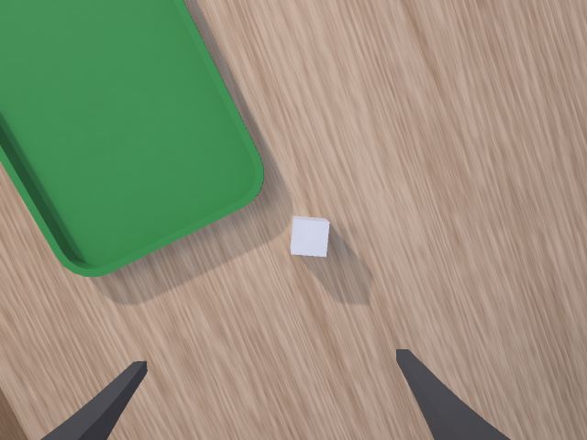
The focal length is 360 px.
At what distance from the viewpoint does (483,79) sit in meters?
0.28

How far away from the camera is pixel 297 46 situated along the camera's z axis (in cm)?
27.2

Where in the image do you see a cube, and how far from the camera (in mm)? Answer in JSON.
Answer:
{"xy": [309, 236], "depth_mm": 262}

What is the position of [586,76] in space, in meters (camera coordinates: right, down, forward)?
(0.228, -0.112, 0.282)

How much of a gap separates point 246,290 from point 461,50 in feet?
0.82

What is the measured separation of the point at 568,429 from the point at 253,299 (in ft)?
0.97

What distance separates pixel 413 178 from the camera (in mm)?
286

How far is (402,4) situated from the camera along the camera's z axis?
27.2 cm

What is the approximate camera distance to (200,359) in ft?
0.97

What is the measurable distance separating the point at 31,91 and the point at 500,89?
35.4cm

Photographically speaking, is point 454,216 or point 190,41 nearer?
point 190,41

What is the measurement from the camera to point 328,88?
277mm

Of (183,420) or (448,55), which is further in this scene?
(183,420)

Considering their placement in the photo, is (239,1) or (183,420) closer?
(239,1)

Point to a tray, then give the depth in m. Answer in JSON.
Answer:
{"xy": [117, 127], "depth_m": 0.272}

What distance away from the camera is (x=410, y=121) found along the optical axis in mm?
281

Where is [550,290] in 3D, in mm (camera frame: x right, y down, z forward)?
(213, 58, 300)

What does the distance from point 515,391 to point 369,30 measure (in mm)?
321

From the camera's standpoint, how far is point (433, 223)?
291 millimetres
